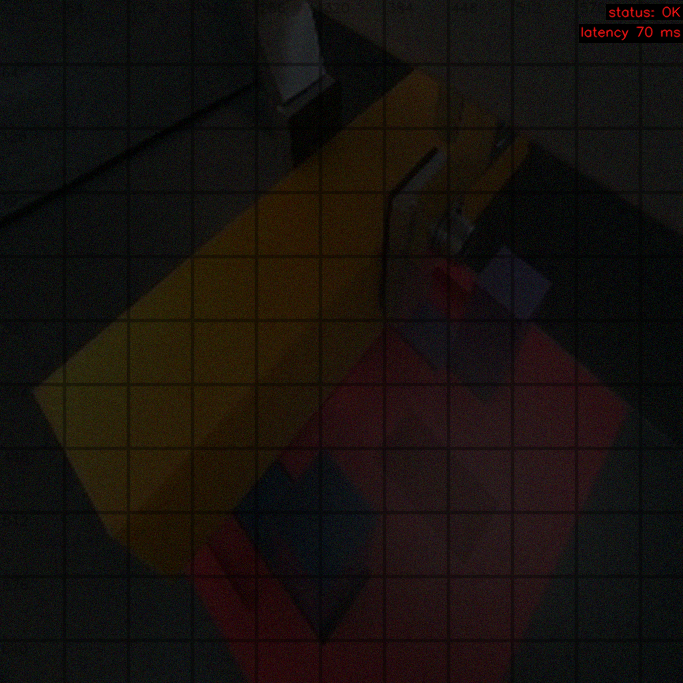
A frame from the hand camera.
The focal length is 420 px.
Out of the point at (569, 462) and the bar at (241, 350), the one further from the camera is the point at (569, 462).
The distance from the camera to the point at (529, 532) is 21.3cm.
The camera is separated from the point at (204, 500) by 10.3cm.
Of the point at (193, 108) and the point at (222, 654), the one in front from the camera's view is the point at (222, 654).
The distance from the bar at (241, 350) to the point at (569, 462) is 20.9cm.
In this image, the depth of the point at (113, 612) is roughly 23.4cm.
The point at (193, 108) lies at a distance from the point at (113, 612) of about 38.0cm.
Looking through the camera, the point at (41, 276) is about 34.5cm away.
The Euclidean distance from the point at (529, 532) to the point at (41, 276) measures 38.7cm.
